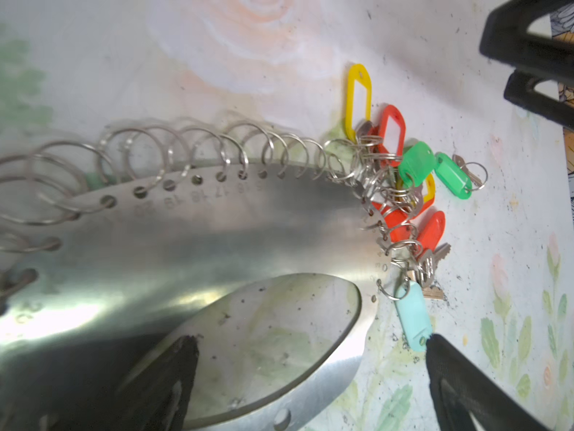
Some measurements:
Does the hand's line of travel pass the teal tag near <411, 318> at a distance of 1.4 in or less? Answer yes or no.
no
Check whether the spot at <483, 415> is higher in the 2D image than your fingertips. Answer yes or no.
no
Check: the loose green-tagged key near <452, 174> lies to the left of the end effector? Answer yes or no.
no
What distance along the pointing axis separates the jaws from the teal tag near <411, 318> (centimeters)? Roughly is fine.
around 6 cm
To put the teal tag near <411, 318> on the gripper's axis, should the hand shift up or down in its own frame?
down
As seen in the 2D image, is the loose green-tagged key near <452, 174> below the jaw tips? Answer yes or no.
no
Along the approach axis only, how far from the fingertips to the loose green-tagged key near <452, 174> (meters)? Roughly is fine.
around 0.14 m
